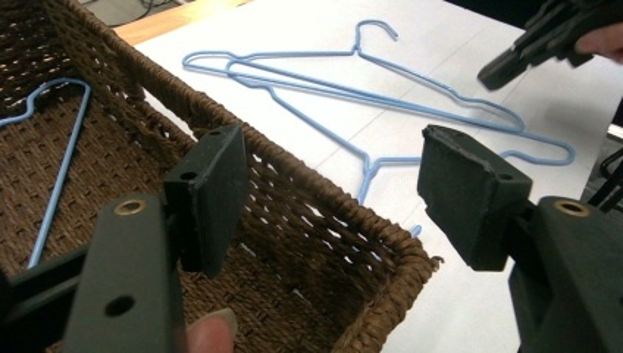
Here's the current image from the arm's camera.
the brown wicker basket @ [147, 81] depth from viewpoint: 20.6 centimeters.
